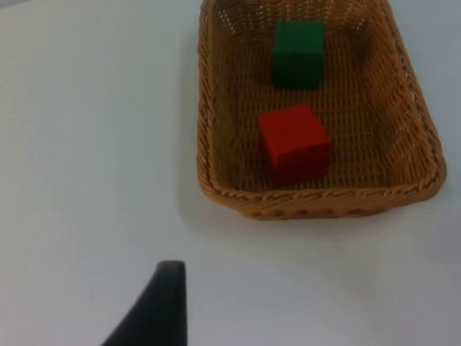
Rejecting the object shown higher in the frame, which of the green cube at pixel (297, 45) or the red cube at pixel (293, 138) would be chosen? The red cube.
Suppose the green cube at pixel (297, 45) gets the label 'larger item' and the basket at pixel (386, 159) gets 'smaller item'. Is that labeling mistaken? Yes.
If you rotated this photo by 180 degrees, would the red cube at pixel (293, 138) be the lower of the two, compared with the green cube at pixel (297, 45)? No.
